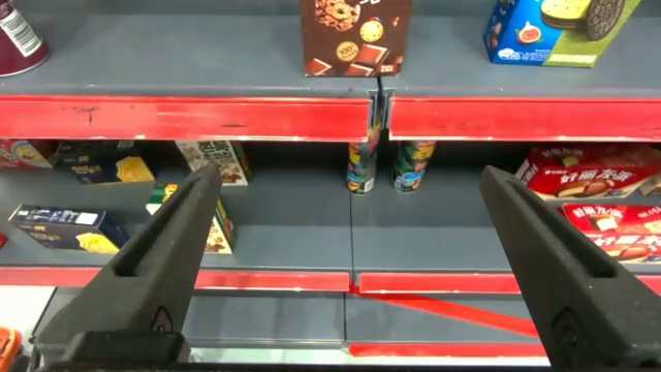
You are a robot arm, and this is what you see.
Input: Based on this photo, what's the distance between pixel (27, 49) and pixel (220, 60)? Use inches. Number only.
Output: 6.9
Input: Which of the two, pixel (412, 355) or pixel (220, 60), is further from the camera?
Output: pixel (412, 355)
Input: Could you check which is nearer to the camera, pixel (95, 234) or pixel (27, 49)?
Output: pixel (27, 49)
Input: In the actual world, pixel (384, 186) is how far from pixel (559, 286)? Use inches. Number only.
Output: 24.9
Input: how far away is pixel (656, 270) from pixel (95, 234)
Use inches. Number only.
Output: 40.3
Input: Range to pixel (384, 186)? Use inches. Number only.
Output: 28.1
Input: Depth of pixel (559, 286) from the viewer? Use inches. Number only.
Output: 3.4
